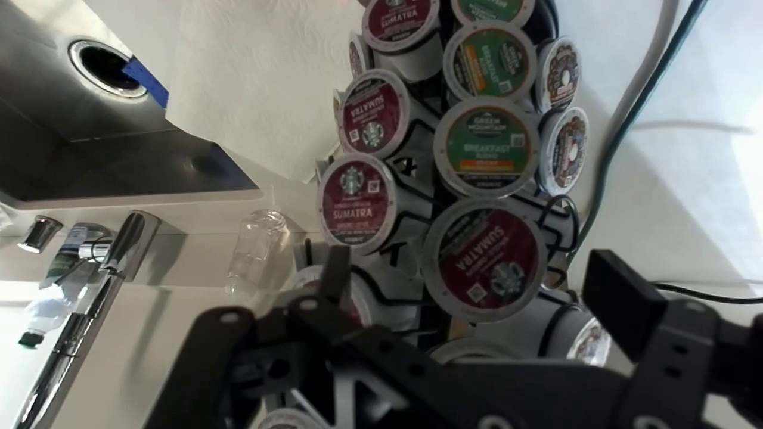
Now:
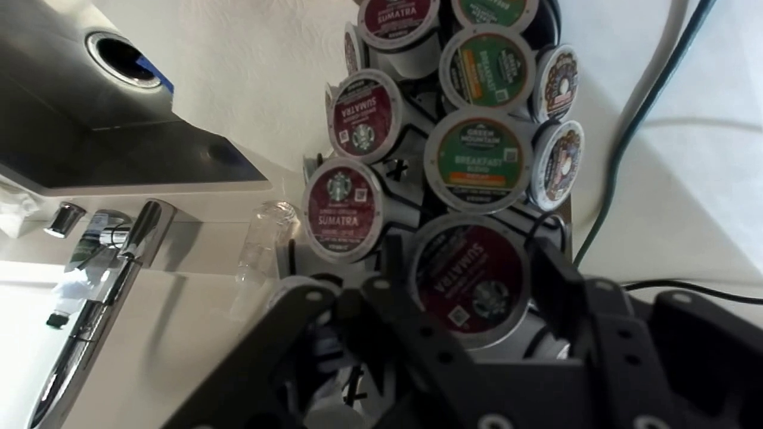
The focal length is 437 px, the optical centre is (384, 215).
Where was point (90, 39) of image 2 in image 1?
[74, 47]
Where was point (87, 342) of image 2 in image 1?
[71, 357]
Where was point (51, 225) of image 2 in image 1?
[25, 240]
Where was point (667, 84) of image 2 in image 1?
[655, 88]
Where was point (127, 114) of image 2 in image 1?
[109, 124]
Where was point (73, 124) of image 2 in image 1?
[49, 135]
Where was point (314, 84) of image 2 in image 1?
[315, 89]
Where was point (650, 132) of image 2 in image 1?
[637, 135]
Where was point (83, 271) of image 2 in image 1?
[60, 288]
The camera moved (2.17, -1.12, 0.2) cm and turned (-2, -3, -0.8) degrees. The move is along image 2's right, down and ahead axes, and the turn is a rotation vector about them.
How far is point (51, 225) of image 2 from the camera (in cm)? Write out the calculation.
Same point in image 1: (25, 240)
Lens distortion: small
Corrected for the turn = (25, 240) rotated by (2, 3, 0.8) degrees = (62, 219)
Shift in x = 62 − 51 = 11 px
Pixels from centre = 62 − 384 = -322 px
Depth = (focal length × move right − pixels from centre × move ahead) / shift = (437 × 2.17 − (-322) × 0.2) / 11 = (948.29 − (-64.4)) / 11 = 1012.69 / 11 = 92.1 cm
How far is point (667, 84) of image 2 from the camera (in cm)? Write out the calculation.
Same point in image 1: (655, 88)
Lens distortion: small
Corrected for the turn = (655, 88) rotated by (2, 3, 0.8) degrees = (693, 71)
Shift in x = 693 − 667 = 26 px
Pixels from centre = 693 − 384 = 309 px
Depth = (focal length × move right − pixels from centre × move ahead) / shift = (437 × 2.17 − 309 × 0.2) / 26 = (948.29 − 61.8) / 26 = 886.49 / 26 = 34.1 cm
